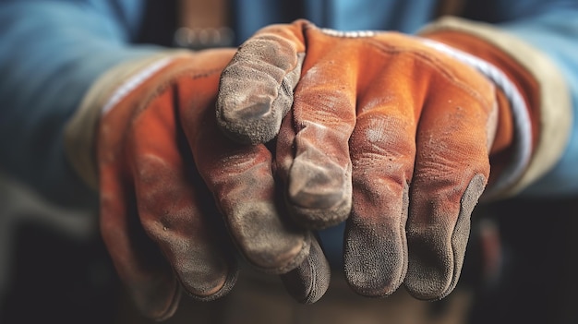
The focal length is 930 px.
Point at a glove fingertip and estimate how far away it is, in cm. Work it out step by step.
Pixel: (308, 277)
Edges: (297, 301), (320, 247)
Size in the image = √((320 − 297)² + (301 − 247)²) = 59 px
True size ≈ 2.8 cm
Depth = focal length × true size ÷ size in the image = 930 × 2.8 ÷ 59 = 44.1 cm
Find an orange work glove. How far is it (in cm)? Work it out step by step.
Pixel: (378, 142)
Edges: (242, 45), (472, 209)
Size in the image = √((472 − 242)² + (209 − 45)²) = 282 px
True size ≈ 13.6 cm
Depth = focal length × true size ÷ size in the image = 930 × 13.6 ÷ 282 = 44.9 cm
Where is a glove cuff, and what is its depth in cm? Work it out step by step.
Pixel: (533, 93)
Edges: (481, 23), (546, 171)
Size in the image = √((546 − 481)² + (171 − 23)²) = 162 px
True size ≈ 9.6 cm
Depth = focal length × true size ÷ size in the image = 930 × 9.6 ÷ 162 = 55.1 cm
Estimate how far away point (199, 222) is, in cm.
45.5
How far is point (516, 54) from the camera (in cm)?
55.6
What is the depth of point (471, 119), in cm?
46.9
